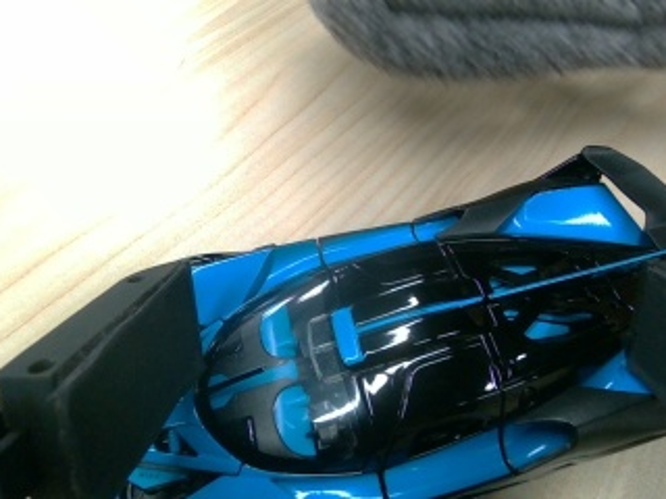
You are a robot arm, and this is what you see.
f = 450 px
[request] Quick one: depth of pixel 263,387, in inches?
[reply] about 3.7 inches
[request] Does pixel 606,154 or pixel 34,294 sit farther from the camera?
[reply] pixel 34,294
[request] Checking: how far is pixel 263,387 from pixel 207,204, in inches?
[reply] about 3.0 inches
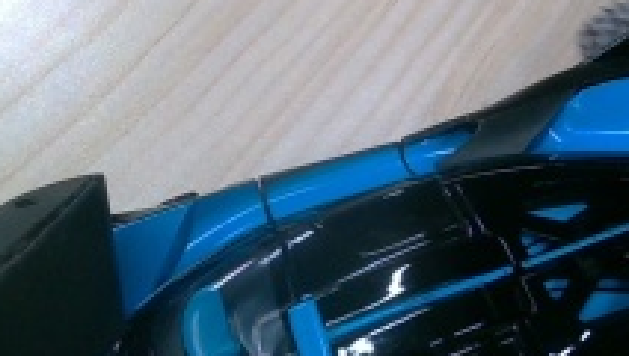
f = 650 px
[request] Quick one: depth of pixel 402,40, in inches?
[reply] about 5.9 inches
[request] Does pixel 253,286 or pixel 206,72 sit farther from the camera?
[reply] pixel 206,72
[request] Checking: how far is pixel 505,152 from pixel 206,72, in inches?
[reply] about 2.9 inches
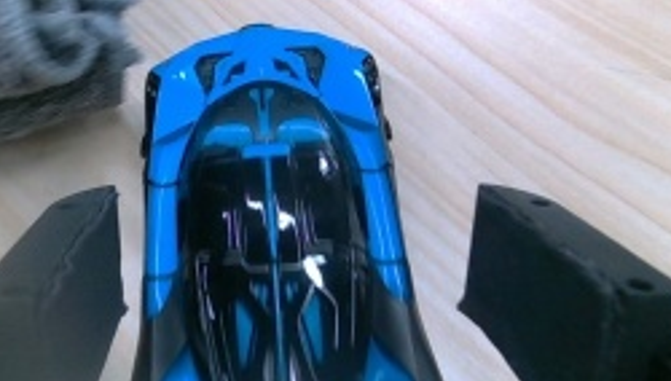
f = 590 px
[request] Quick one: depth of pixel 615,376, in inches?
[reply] about 3.0 inches
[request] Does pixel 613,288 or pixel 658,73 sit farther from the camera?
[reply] pixel 658,73
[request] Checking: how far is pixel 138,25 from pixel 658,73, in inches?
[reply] about 6.9 inches
